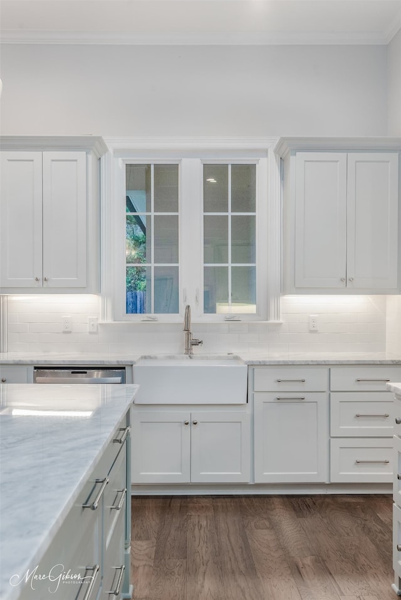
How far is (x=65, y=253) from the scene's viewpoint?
130 inches

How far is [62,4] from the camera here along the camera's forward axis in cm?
331

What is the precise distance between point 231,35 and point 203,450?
313 centimetres

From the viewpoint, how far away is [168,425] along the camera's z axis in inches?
122

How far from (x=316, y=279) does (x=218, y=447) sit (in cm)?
136

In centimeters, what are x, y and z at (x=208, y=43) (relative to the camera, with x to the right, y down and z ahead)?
(7, -202, 366)

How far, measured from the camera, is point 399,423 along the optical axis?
6.72ft

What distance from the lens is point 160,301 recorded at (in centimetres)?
371

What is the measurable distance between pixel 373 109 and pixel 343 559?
320cm

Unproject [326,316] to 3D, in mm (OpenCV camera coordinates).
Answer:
(1002, 129, 3688)

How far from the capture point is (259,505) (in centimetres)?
301

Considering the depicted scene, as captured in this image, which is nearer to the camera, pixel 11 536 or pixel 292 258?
pixel 11 536

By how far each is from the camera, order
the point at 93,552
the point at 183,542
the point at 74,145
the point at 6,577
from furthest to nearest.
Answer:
the point at 74,145, the point at 183,542, the point at 93,552, the point at 6,577

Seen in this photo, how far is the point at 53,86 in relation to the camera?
367 centimetres

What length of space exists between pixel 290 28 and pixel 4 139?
2310mm

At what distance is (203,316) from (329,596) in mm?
2090

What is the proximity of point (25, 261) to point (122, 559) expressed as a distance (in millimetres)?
2166

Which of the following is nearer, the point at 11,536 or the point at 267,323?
the point at 11,536

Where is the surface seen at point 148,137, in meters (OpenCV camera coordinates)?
(-0.41, -1.28, 3.64)

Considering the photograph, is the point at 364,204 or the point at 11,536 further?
the point at 364,204

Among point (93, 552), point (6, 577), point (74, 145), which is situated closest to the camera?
point (6, 577)

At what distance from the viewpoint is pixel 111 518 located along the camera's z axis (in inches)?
63.2

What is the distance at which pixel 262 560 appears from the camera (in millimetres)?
2342
